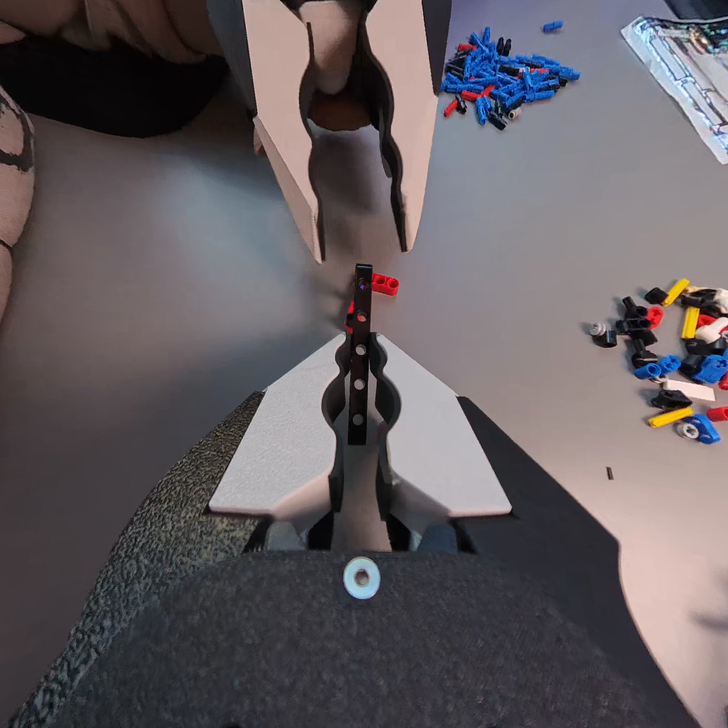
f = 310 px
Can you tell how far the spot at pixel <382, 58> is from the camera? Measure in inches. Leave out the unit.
5.0
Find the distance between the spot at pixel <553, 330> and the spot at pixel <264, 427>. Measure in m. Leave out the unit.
0.173
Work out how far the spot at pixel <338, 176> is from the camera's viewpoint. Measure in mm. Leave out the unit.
218
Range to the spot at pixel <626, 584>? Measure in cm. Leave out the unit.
14.0
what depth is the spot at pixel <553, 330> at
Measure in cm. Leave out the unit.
18.0
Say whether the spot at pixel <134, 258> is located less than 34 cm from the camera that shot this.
yes
